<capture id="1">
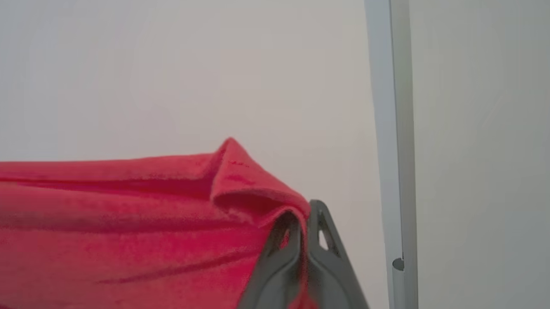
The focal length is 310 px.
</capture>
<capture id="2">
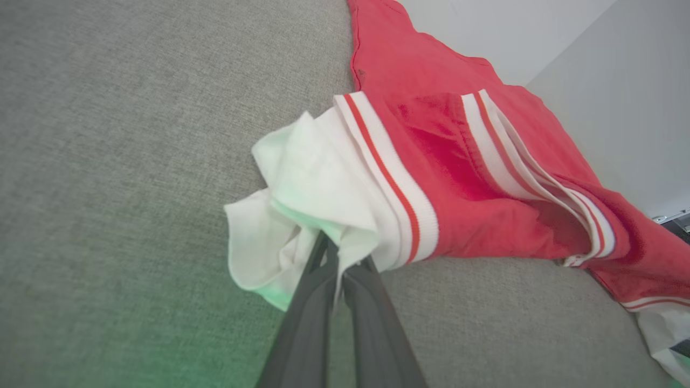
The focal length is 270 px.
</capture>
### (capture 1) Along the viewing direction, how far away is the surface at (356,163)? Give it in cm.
35.3 centimeters

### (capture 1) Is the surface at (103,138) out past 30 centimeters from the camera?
Yes

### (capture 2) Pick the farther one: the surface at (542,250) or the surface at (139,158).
The surface at (542,250)

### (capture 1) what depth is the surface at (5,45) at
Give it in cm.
38.0 centimeters

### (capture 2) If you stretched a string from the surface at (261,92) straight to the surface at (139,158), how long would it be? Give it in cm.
6.8 centimeters

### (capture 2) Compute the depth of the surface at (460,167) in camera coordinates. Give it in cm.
14.3 centimeters

